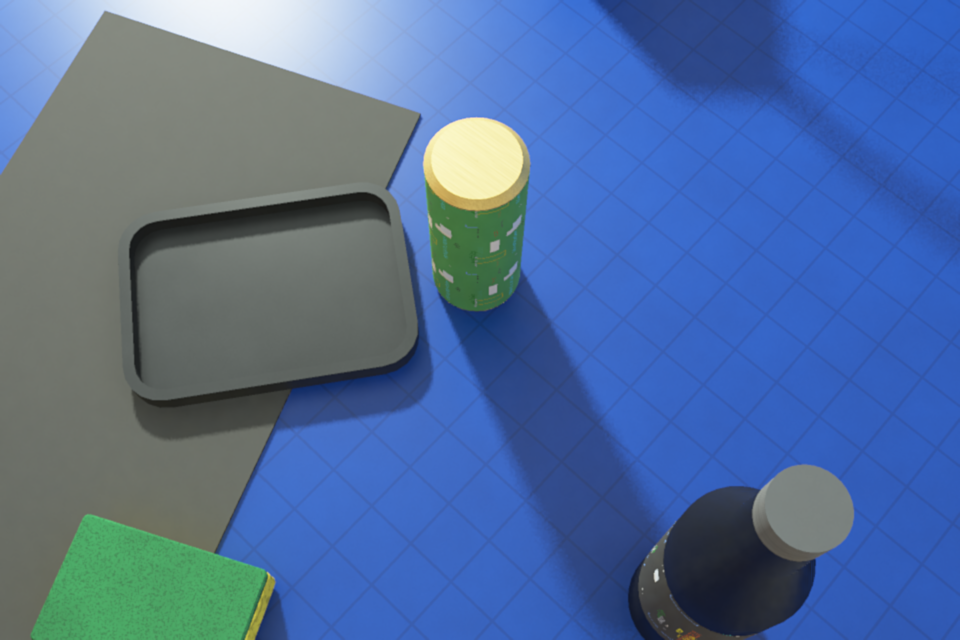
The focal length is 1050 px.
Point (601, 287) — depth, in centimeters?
64.0 cm

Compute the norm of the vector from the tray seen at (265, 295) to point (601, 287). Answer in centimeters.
20.2 cm

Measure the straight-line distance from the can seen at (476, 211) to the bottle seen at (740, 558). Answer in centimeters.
21.0 cm

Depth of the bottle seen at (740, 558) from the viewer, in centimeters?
39.7 cm

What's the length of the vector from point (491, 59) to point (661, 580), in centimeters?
37.9 cm

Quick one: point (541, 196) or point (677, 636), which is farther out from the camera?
point (541, 196)

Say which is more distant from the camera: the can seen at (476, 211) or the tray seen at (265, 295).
the tray

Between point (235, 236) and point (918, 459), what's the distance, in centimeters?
42.3 cm

